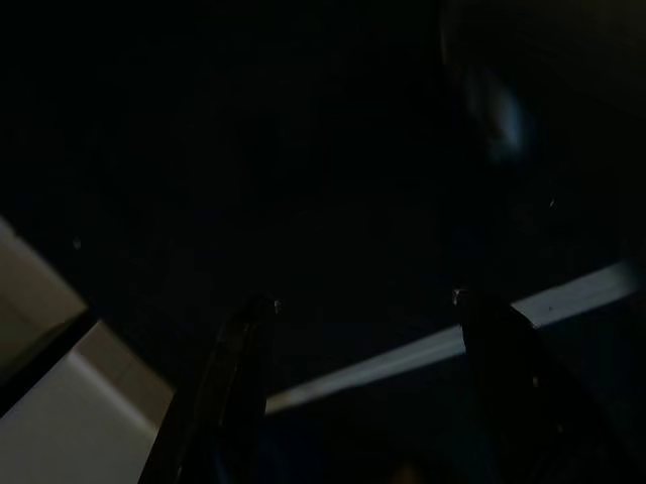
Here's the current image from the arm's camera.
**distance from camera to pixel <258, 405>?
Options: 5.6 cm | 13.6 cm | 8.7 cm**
8.7 cm

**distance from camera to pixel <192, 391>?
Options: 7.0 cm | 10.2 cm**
7.0 cm

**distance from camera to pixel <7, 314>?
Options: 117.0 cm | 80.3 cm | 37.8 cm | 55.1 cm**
80.3 cm

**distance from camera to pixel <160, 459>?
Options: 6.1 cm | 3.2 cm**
6.1 cm

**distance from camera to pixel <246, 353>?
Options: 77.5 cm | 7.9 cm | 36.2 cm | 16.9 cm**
7.9 cm

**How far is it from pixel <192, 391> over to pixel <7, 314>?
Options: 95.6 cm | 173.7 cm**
95.6 cm

